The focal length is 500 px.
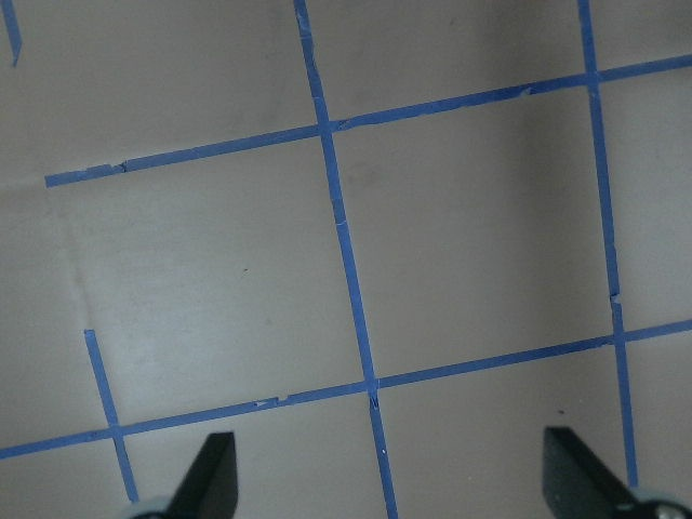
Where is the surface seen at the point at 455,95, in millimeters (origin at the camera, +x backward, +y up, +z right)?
(-440, 143, 94)

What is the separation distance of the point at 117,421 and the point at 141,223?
19.1 centimetres

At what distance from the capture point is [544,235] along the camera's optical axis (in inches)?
18.14

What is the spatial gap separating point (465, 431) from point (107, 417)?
0.343 m

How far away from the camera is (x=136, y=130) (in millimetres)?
438

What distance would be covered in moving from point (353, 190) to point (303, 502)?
30.9 cm

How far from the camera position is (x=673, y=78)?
441mm

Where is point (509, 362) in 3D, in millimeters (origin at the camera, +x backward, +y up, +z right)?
(-479, -98, 154)

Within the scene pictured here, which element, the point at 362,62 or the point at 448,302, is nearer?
the point at 362,62

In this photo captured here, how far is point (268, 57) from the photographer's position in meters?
0.431

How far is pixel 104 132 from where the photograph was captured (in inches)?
17.20

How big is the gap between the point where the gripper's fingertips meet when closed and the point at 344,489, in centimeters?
37.6

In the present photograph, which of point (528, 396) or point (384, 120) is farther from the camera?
point (528, 396)

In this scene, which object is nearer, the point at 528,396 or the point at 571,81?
the point at 571,81

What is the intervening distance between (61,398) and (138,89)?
29.5cm

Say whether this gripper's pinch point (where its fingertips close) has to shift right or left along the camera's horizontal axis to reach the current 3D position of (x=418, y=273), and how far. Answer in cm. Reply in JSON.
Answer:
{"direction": "right", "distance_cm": 5.3}

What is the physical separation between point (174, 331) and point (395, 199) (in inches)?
9.31

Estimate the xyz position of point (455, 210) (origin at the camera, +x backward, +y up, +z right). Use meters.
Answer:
(-0.455, 0.045, 0.097)

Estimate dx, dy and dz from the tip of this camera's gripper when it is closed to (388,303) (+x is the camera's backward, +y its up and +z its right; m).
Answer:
(-0.307, 0.017, 0.026)

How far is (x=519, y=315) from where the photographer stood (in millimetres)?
472

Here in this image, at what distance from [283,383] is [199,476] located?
1.192 ft

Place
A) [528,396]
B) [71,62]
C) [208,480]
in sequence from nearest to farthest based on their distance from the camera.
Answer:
[208,480]
[71,62]
[528,396]

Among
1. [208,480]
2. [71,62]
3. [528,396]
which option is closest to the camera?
[208,480]

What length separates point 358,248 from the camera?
45.8 centimetres

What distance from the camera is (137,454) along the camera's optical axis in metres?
0.484

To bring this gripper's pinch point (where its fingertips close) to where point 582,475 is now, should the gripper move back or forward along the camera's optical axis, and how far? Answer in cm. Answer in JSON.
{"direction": "back", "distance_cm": 4.1}

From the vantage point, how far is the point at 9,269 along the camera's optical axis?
1.486ft
